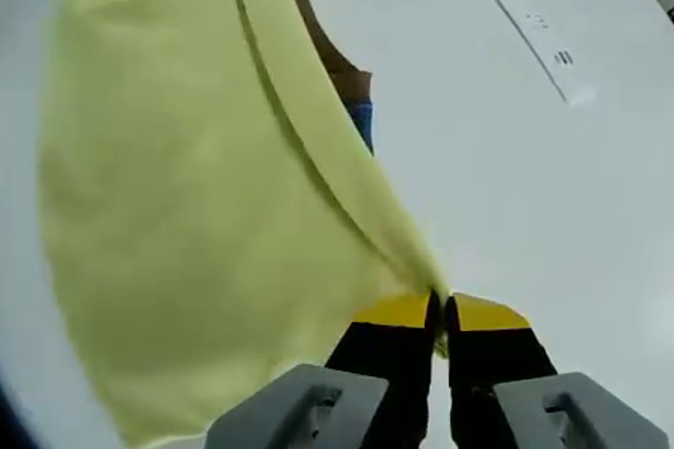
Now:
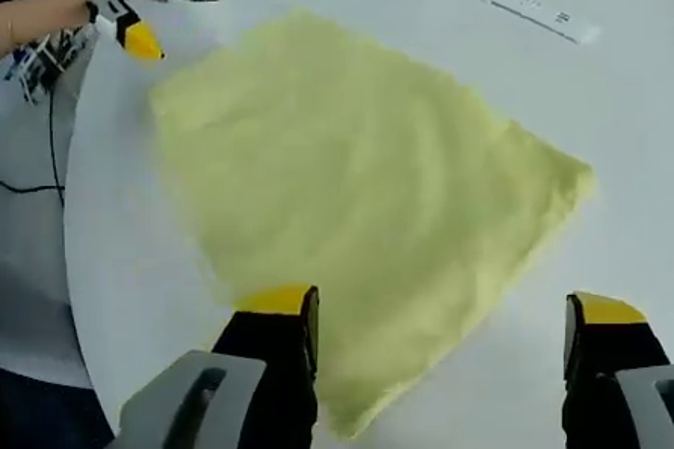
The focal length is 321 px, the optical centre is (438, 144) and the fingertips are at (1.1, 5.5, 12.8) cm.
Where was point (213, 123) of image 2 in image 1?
[102, 11]
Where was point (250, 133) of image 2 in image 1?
[130, 44]
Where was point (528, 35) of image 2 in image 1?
[514, 58]
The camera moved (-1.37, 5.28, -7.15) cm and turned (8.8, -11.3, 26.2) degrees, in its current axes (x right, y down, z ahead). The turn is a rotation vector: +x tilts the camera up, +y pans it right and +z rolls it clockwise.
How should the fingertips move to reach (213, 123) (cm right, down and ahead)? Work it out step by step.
Same point in image 1: (102, 11)
Lens distortion: too large to triangulate
Estimated depth: about 23.3 cm
Right of the camera: about -19.9 cm
Down from the camera: about -1.9 cm
From the fingertips = (right, down, depth) - fingertips = (-19.9, -1.9, 23.3) - (1.1, 5.5, 12.8) = (-21.0, -7.4, 10.5) cm
Is that point where the fingertips would close? no
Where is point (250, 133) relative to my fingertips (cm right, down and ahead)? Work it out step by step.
Same point in image 1: (130, 44)
Lens distortion: too large to triangulate
Estimated depth: about 22.5 cm
Right of the camera: about -15.1 cm
Down from the camera: about -0.8 cm
From the fingertips = (right, down, depth) - fingertips = (-15.1, -0.8, 22.5) - (1.1, 5.5, 12.8) = (-16.2, -6.3, 9.7) cm
Is that point where the fingertips would close? no
